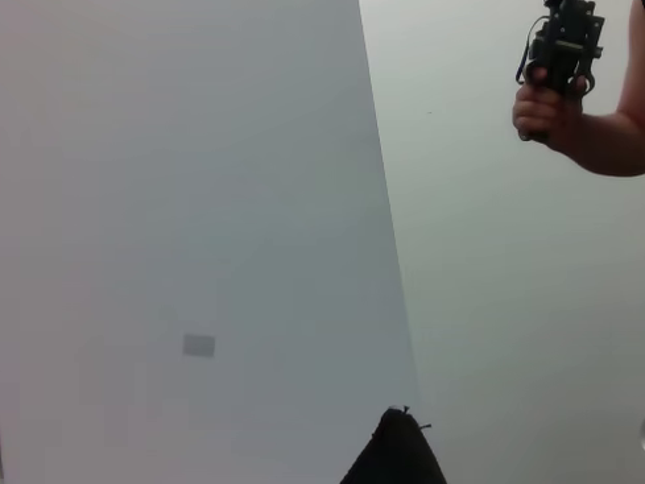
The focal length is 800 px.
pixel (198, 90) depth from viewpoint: 32 inches
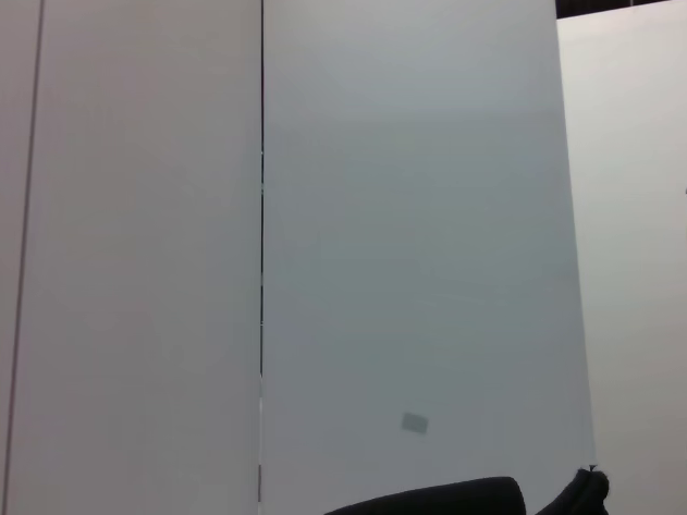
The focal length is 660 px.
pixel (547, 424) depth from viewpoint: 31 inches
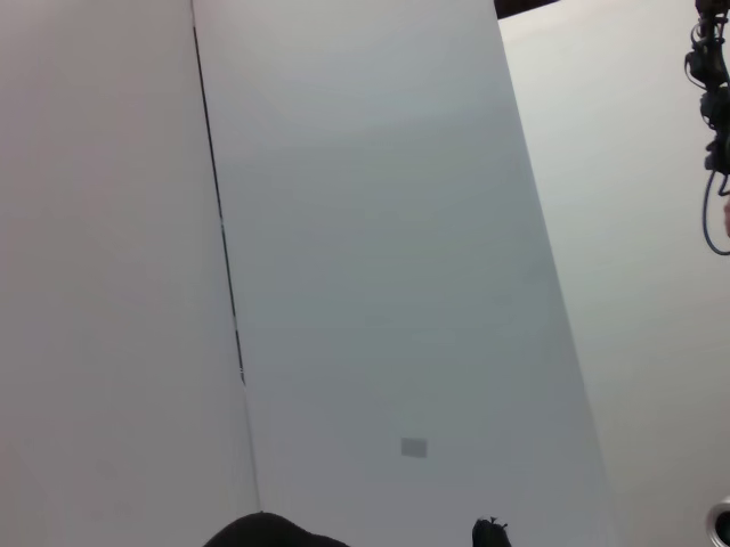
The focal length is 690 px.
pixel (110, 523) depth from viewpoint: 24 inches
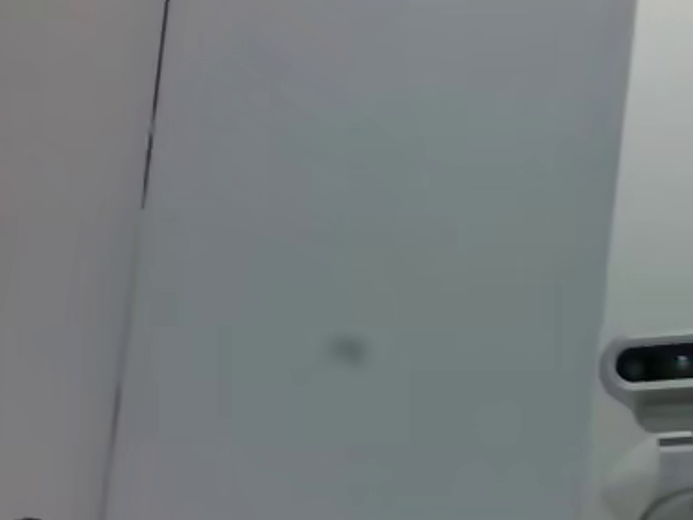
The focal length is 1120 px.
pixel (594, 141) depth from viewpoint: 37 inches
